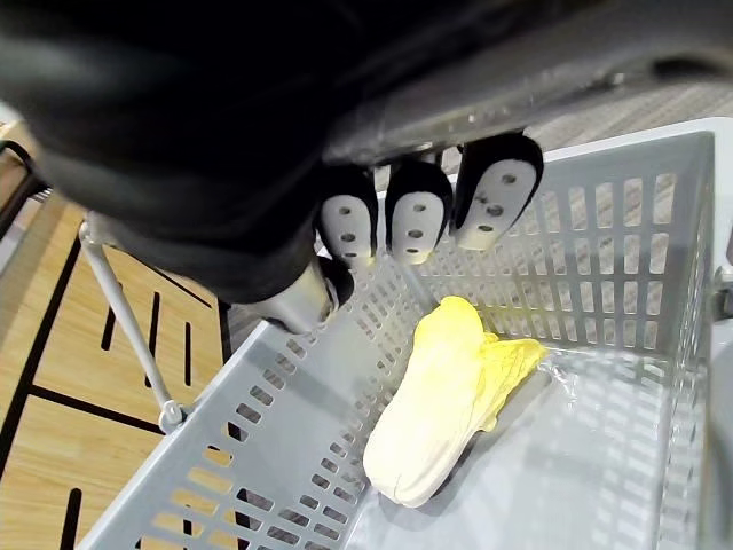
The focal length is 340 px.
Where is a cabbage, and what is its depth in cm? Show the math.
Pixel: (447, 400)
Endpoints: (374, 486), (488, 331)
Apparent size = √((488 - 374)² + (486 - 331)²) = 192 px
Actual size ≈ 16.5 cm
Distance = focal length · actual size / apparent size = 340 · 16.5 / 192 = 29.2 cm
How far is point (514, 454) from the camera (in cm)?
26.5
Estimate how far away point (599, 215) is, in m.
0.210
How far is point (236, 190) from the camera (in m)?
0.056
